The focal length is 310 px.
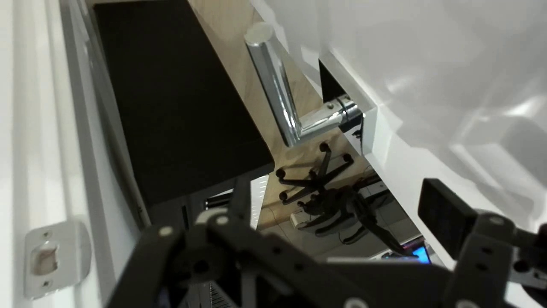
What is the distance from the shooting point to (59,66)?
38.5cm

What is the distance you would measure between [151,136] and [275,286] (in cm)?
66.6

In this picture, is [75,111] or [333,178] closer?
[75,111]

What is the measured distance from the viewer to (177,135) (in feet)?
2.293

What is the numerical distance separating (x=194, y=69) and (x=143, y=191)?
1.246ft

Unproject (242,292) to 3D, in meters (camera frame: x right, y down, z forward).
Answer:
(-0.011, 0.044, 0.099)

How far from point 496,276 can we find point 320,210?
2141 mm

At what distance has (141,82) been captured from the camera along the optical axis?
0.779 m

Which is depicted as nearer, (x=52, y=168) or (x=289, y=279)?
(x=289, y=279)

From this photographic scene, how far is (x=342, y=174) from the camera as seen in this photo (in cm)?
274.5

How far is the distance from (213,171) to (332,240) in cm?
218.9

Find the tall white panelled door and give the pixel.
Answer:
(444, 71)

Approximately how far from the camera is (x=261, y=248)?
92mm

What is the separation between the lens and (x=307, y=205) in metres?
2.307

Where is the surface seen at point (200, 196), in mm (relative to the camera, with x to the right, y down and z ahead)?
(-155, 85, 641)

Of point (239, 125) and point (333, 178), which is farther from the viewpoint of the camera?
point (333, 178)

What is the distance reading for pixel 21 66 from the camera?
14.24 inches

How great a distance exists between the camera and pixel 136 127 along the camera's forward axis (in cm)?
69.6
